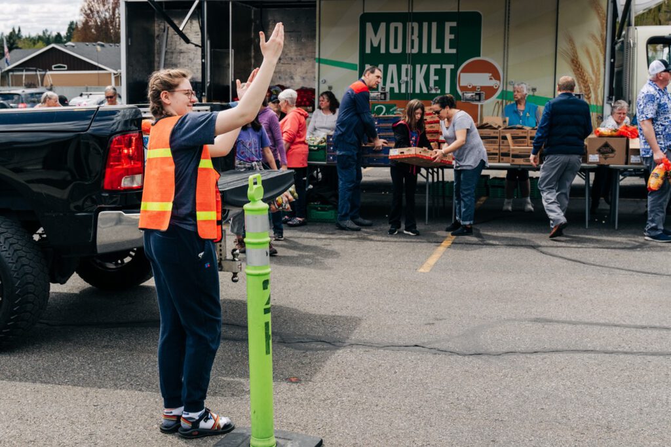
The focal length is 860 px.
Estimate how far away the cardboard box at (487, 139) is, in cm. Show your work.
Endpoints: (478, 131), (500, 131)
True span ≈ 28.4 cm
Apparent span = 500 − 478 = 22 px
Depth = focal length × true span ÷ apparent span = 860 × 28.4 ÷ 22 = 1110.2 cm
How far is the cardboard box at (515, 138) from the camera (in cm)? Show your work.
Endpoints: (500, 134), (533, 137)
True span ≈ 43.8 cm
Apparent span = √((533 − 500)² + (137 − 134)²) = 33 px
Depth = focal length × true span ÷ apparent span = 860 × 43.8 ÷ 33 = 1141.5 cm
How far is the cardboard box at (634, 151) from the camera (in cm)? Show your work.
Endpoints: (632, 138), (635, 164)
True span ≈ 33.3 cm
Apparent span = √((635 − 632)² + (164 − 138)²) = 26 px
Depth = focal length × true span ÷ apparent span = 860 × 33.3 ÷ 26 = 1101.5 cm
